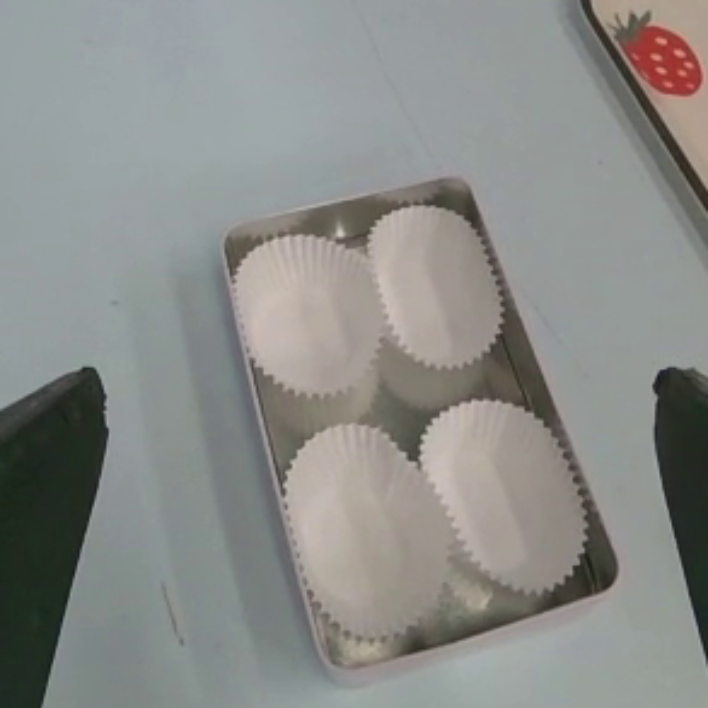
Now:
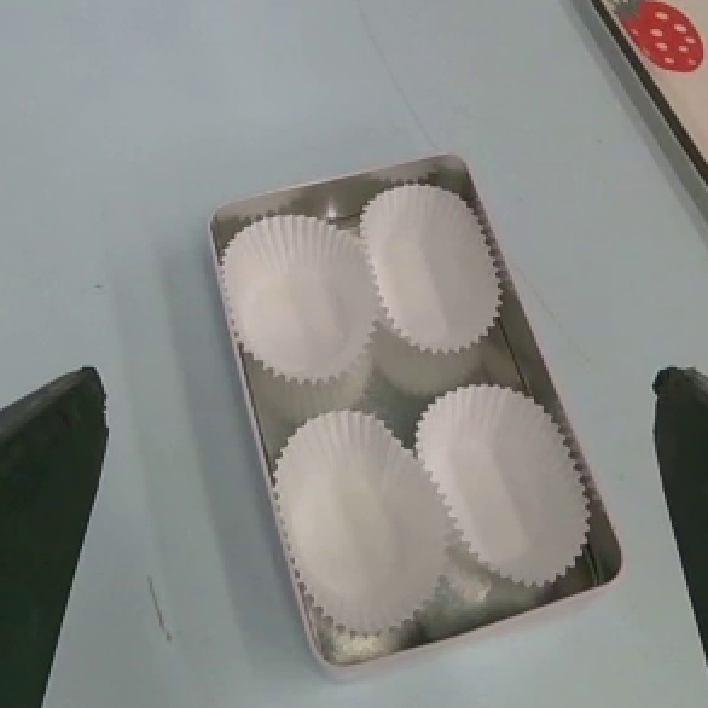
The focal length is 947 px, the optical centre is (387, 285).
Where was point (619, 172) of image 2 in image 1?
[619, 193]
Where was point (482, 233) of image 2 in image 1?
[485, 252]
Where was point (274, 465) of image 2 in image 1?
[284, 476]
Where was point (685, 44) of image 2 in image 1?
[683, 69]
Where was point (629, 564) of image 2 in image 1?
[625, 573]
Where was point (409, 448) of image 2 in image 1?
[413, 460]
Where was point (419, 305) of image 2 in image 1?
[424, 322]
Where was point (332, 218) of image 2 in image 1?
[340, 238]
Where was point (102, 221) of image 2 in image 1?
[119, 239]
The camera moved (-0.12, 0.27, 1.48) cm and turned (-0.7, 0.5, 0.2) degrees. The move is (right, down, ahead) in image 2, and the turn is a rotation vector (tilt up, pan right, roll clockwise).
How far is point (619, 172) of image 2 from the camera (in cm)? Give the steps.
Match in image 1: (619, 193)
Lens distortion: small
With the camera's turn undone = (619, 193) rotated by (0.7, -0.5, -0.2) degrees = (610, 181)
Parallax in x = 610 - 619 = -9 px, too small to triangulate
Depth ~ 46.0 cm
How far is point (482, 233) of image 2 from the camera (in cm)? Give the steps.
Match in image 1: (485, 252)
Lens distortion: small
With the camera's turn undone = (485, 252) rotated by (0.7, -0.5, -0.2) degrees = (477, 240)
Parallax in y = 240 - 233 = 7 px, too small to triangulate
Depth ~ 40.6 cm
